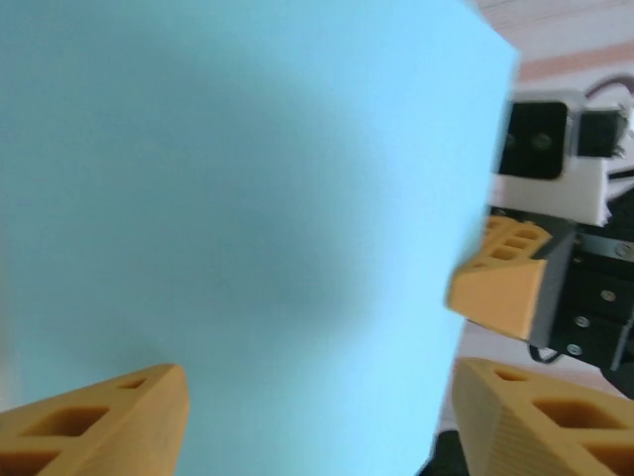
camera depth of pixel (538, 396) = 7.0 cm
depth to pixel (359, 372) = 13.9 cm
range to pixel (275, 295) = 11.2 cm
